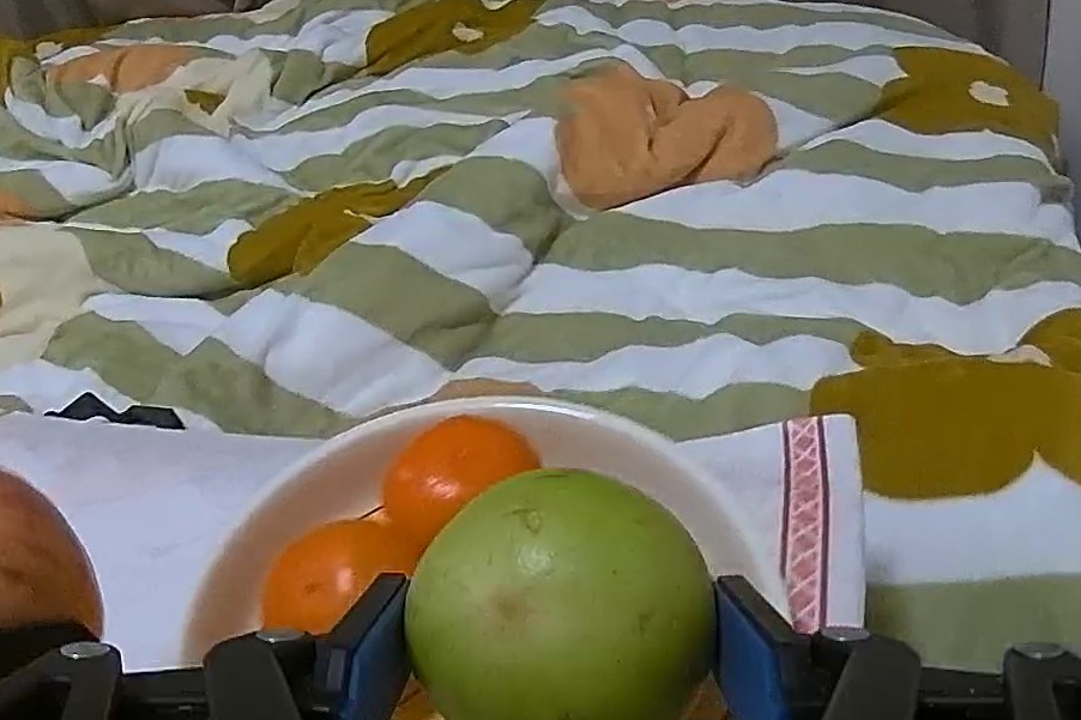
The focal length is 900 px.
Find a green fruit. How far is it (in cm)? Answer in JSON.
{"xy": [559, 619], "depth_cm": 11.5}
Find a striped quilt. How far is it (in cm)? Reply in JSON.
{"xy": [300, 215], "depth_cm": 80.1}
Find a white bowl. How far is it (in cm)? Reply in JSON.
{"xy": [333, 484], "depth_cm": 32.6}
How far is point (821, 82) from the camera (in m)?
0.883
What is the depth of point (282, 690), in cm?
8.6
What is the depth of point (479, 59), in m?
1.035
